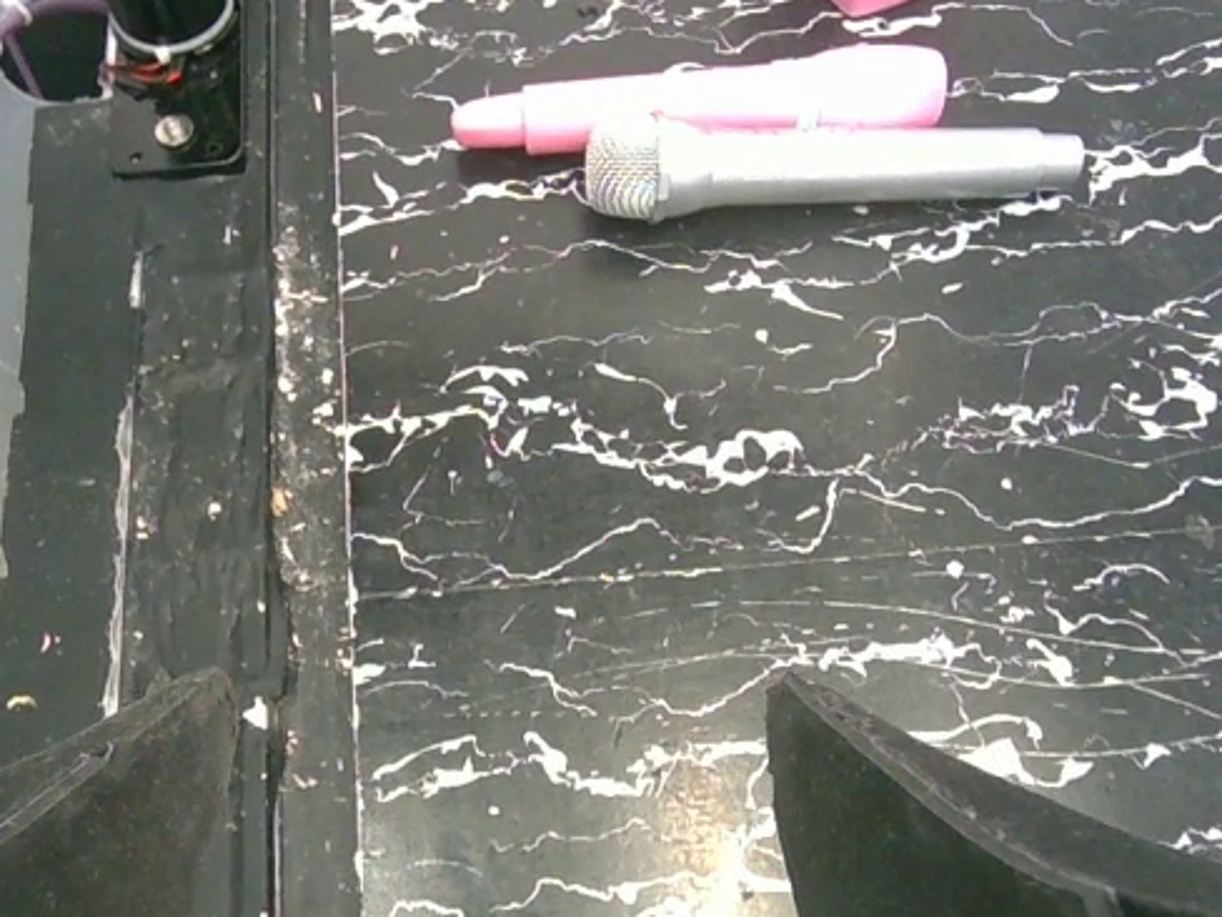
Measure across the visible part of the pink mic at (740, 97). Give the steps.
Actual size ≈ 23.5 cm
Endpoints: (454, 118), (946, 82)
Apparent size = √((946 - 454)² + (118 - 82)²) = 493 px
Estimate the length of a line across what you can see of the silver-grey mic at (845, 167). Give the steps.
Actual size ≈ 23.7 cm
Endpoints: (587, 167), (1083, 167)
Apparent size = 1083 - 587 = 496 px
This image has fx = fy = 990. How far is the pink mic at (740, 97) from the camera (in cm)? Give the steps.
Depth = focal length × actual size / apparent size = 990 × 23.5 / 493 = 47.2 cm
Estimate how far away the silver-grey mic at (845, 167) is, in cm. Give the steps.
Depth = focal length × actual size / apparent size = 990 × 23.7 / 496 = 47.3 cm
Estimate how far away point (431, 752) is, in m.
0.395
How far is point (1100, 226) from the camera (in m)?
0.473
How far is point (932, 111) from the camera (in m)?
0.463
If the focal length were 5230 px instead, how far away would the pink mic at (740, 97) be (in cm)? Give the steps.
Depth = focal length × actual size / apparent size = 5230 × 23.5 / 493 = 249.3 cm
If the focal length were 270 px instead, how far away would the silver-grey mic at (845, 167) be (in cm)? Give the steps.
Depth = focal length × actual size / apparent size = 270 × 23.7 / 496 = 12.9 cm
